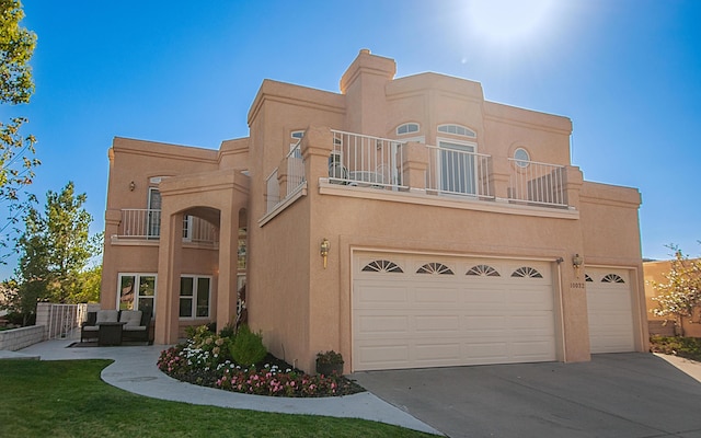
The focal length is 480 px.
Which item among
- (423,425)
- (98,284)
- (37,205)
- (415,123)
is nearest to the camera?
(423,425)

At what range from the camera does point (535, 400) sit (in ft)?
23.8

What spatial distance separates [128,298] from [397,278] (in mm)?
11429

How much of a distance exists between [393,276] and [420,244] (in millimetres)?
808

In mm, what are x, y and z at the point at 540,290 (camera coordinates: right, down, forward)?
(4186, 1580, 10680)

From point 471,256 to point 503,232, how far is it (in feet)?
3.20

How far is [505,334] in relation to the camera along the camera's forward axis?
1006 centimetres

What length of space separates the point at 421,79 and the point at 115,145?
40.0ft

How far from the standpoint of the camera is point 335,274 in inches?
339

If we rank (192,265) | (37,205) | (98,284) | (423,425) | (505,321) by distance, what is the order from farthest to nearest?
1. (98,284)
2. (37,205)
3. (192,265)
4. (505,321)
5. (423,425)

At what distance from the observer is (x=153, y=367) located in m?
10.2

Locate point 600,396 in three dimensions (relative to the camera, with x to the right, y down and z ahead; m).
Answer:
(3.95, 2.81, 7.64)

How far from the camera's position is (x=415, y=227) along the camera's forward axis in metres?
9.48

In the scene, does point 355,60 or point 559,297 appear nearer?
point 559,297

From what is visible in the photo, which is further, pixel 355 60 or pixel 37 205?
pixel 37 205

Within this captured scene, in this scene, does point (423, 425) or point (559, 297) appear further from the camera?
point (559, 297)

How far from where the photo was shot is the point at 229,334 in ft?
37.2

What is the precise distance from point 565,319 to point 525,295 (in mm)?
1052

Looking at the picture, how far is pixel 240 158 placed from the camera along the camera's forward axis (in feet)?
60.4

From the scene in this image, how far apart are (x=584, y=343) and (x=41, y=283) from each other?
19.2 metres

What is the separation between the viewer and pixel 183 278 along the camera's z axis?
1684cm

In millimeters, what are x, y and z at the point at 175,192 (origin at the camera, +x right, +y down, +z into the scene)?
(-5386, -827, 14945)

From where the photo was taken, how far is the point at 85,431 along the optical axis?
17.0 ft
